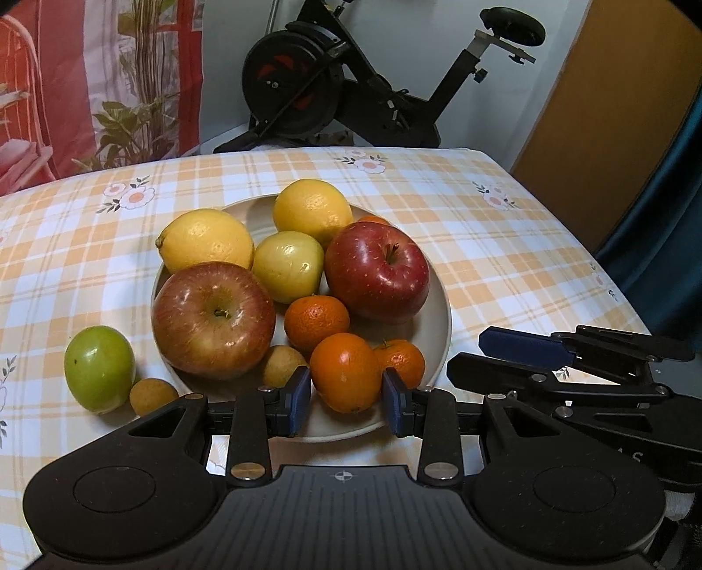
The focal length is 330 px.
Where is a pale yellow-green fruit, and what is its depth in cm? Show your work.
Position in the image: (288, 260)
Opposite edges: (279, 301), (296, 231)
Size in pixels = sqrt((296 - 279)**2 + (301 - 231)**2) = 72 px
Real size ~ 4.5 cm
Depth = focal length * real size / size in pixels = 330 * 4.5 / 72 = 20.6 cm
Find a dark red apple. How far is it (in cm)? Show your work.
Position in the image: (376, 270)
Opposite edges: (324, 257), (428, 285)
Size in pixels = sqrt((428 - 324)**2 + (285 - 257)**2) = 108 px
Real size ~ 6.4 cm
Depth = focal length * real size / size in pixels = 330 * 6.4 / 108 = 19.6 cm
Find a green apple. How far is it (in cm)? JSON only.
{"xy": [98, 359], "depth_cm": 13.2}
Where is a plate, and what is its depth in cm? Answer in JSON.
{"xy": [430, 327], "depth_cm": 21.5}
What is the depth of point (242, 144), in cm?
120.5
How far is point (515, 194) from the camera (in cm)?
41.7
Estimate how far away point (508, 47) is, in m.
0.667
